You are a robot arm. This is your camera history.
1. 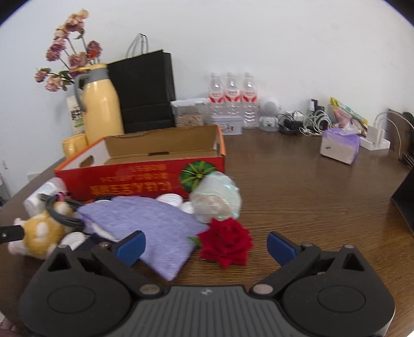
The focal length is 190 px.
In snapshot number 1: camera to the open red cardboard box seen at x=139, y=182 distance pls around 29.9 cm
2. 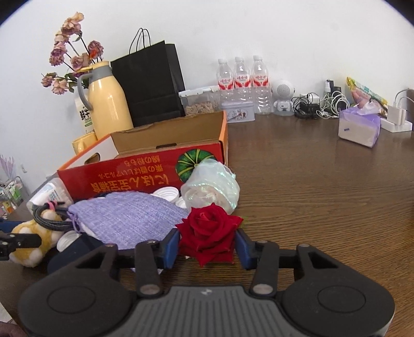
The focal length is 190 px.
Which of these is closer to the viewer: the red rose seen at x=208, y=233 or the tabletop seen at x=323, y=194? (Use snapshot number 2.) the red rose
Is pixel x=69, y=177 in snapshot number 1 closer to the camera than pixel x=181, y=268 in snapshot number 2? no
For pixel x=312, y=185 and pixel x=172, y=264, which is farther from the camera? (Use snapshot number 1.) pixel x=312, y=185
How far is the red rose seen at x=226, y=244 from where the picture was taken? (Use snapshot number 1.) around 18.7 cm
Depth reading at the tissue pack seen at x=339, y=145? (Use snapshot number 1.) around 40.7 cm
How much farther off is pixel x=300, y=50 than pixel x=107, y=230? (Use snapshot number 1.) around 39.1 cm
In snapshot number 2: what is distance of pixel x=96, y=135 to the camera around 58.5 cm
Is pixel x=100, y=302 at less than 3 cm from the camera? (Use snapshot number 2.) no
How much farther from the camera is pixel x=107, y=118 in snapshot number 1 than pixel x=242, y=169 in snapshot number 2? 22.2 cm
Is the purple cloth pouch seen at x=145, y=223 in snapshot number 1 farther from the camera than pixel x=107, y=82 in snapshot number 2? no
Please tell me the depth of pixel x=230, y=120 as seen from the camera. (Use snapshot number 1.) around 63.0 cm
